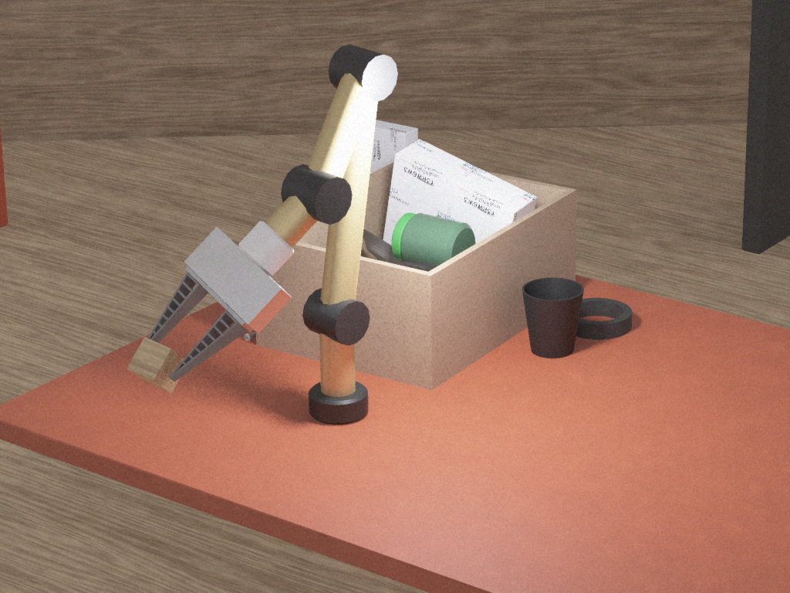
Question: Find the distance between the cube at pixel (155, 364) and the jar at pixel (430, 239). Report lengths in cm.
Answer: About 54cm.

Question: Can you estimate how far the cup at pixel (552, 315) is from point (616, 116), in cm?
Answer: About 307cm.

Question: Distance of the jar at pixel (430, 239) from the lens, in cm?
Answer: About 342cm.

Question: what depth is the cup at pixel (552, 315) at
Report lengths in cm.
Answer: About 342cm.

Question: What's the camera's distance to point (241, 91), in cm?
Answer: About 637cm.

